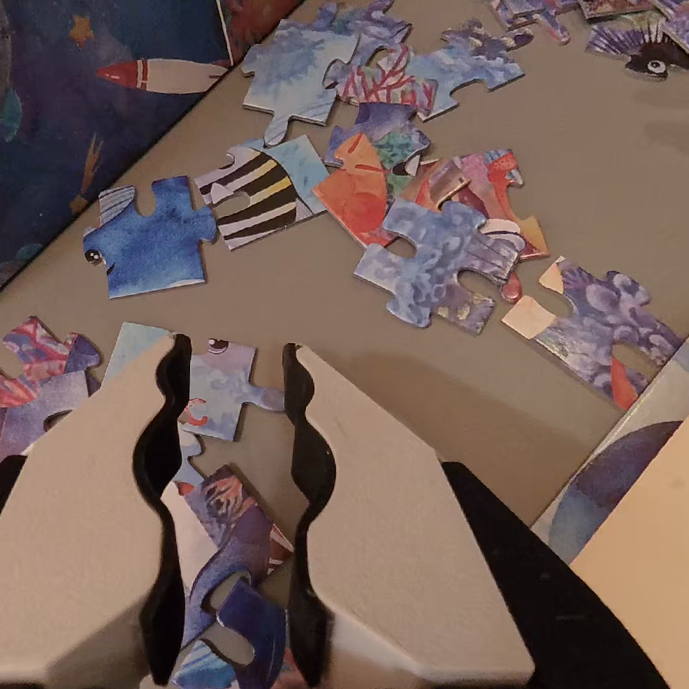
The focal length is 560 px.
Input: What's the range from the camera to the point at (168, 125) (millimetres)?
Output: 220
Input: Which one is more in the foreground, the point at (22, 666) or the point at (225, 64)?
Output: point at (22, 666)
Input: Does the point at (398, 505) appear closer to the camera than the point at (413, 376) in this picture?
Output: yes
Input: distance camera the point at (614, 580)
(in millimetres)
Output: 169
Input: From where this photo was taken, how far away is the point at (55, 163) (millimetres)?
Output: 183
